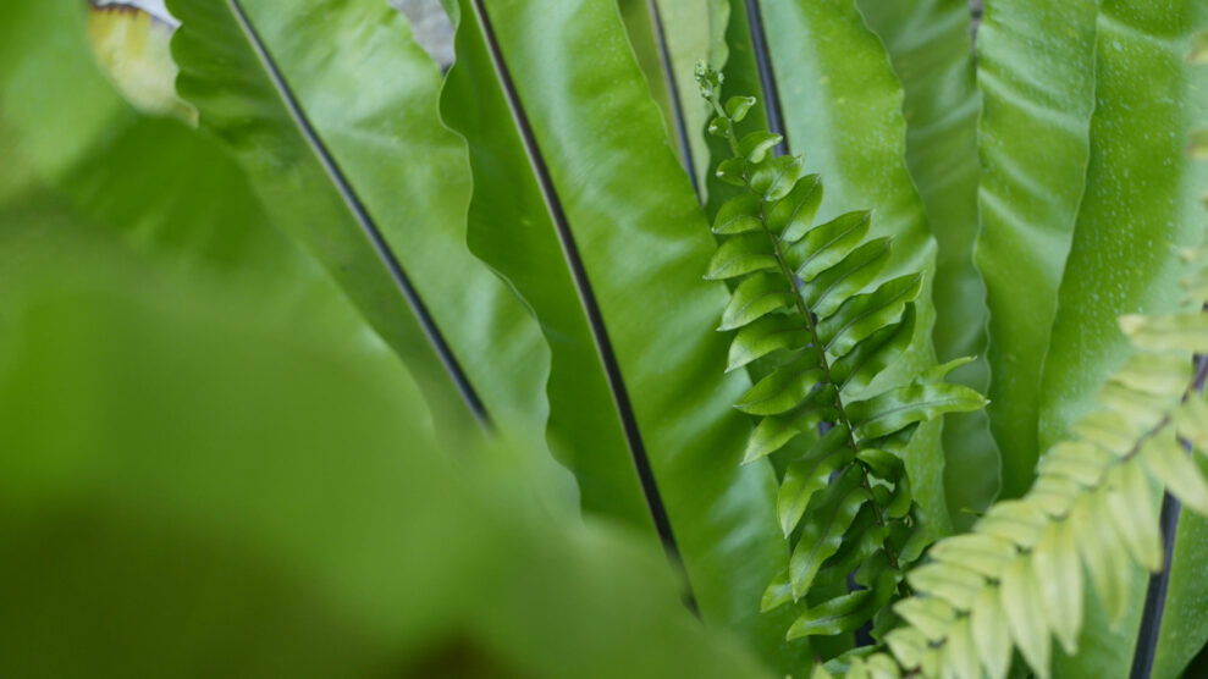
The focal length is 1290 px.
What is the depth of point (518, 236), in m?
0.657
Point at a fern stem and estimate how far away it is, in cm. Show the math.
Pixel: (818, 343)
Opposite edges: (716, 98), (910, 592)
Apparent span = √((910 - 716)² + (592 - 98)²) = 531 px
Actual span ≈ 24.0 cm
Distance = focal length · actual span / apparent span = 1290 · 24.0 / 531 = 58.3 cm
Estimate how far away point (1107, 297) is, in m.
0.620
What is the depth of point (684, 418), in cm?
65.9
